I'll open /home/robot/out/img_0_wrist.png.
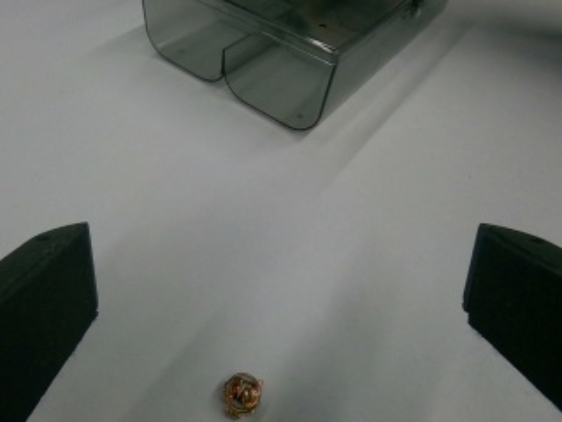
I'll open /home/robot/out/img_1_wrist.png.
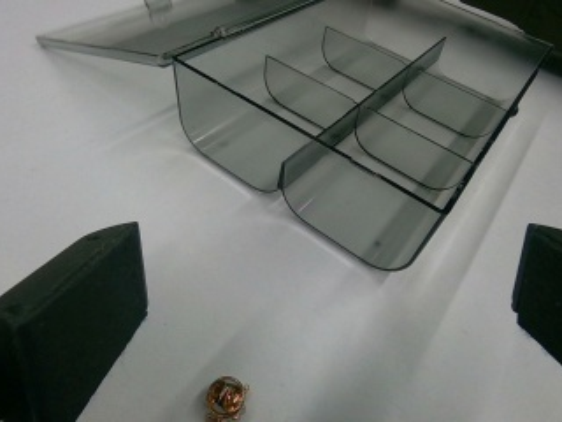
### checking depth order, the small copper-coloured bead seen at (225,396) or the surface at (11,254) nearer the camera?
small copper-coloured bead seen at (225,396)

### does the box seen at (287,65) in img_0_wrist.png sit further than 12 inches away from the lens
nope

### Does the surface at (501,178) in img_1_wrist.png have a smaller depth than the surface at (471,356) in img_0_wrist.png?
nope

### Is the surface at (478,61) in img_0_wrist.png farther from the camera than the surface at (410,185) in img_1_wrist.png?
yep

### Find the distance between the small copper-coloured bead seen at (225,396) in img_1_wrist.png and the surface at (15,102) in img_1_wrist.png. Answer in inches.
7.2

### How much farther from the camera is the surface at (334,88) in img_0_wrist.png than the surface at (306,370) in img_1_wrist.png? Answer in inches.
2.8

